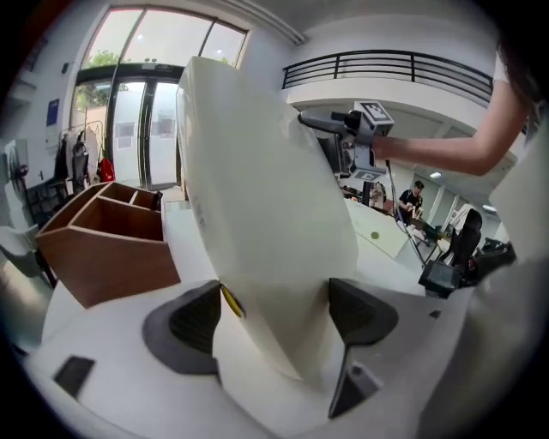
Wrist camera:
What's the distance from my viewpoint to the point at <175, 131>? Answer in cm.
201.6 cm
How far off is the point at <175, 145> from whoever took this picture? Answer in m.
2.155 m
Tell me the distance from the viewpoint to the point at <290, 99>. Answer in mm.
2451 mm
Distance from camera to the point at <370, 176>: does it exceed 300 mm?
No
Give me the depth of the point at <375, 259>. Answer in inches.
10.8 in
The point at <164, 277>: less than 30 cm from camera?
Yes
